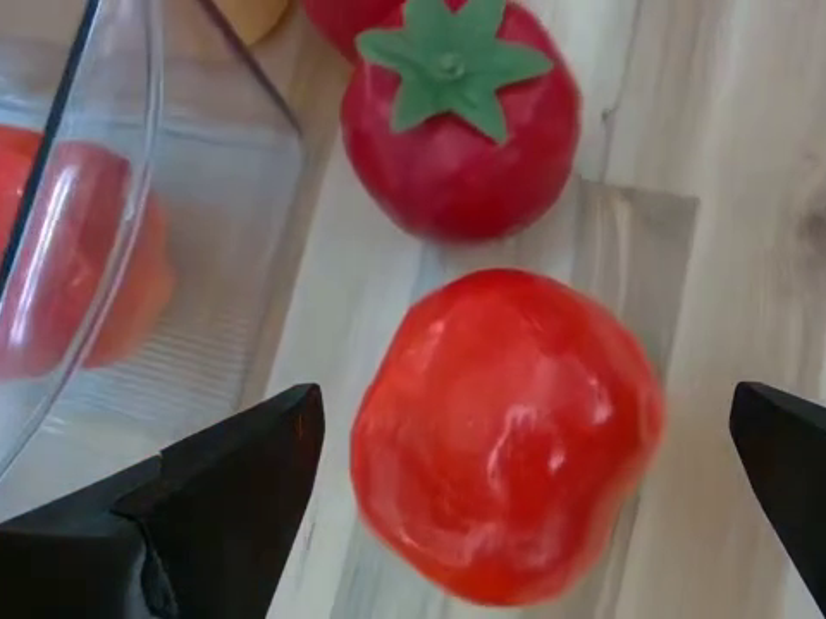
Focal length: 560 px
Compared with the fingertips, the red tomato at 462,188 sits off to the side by 14 mm left.
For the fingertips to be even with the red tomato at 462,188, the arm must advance 41 mm.
